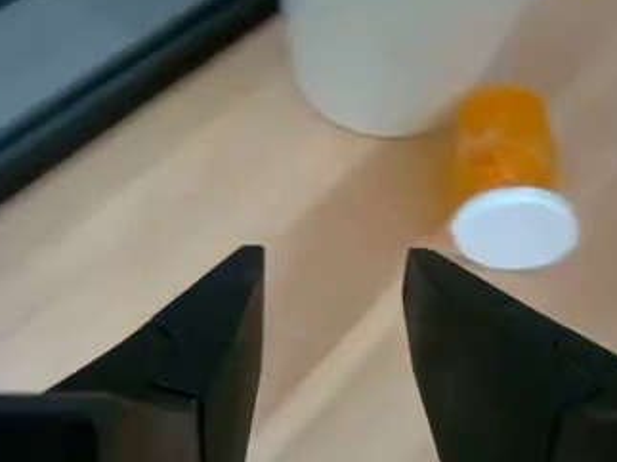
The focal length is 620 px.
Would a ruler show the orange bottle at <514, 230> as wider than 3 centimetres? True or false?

True

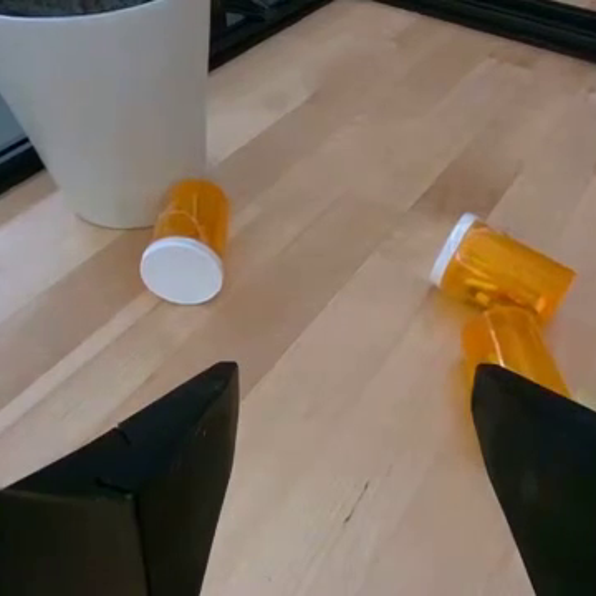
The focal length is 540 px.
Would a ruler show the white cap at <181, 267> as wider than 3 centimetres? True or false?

True

